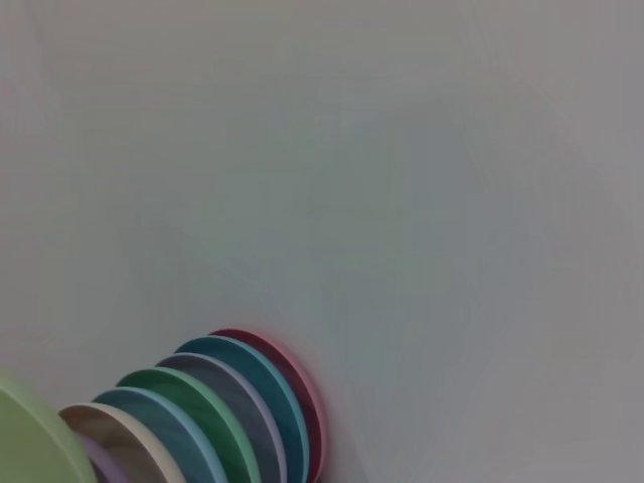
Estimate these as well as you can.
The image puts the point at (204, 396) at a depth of 0.510 meters.
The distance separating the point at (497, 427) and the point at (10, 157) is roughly 0.665 meters.
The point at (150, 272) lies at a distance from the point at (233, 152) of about 0.187 meters.
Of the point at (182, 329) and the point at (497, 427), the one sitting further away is the point at (182, 329).
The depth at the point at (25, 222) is 0.791 meters.
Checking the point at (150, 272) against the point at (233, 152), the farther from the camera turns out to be the point at (150, 272).
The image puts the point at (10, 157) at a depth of 0.784 meters.
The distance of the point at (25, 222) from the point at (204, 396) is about 0.430 meters.
